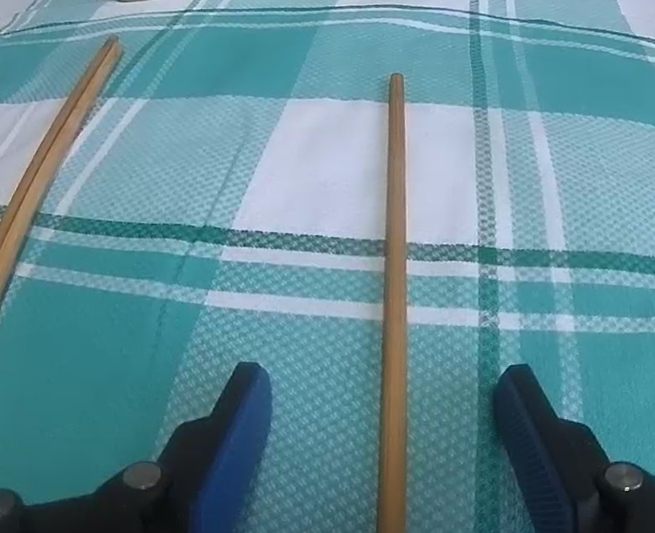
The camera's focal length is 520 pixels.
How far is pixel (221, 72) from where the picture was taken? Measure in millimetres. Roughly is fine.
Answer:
225 mm.
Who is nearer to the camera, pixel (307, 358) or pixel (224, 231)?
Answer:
Pixel (307, 358).
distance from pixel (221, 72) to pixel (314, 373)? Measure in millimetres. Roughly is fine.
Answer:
158 mm.
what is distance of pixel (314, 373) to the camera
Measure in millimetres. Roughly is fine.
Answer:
128 mm.
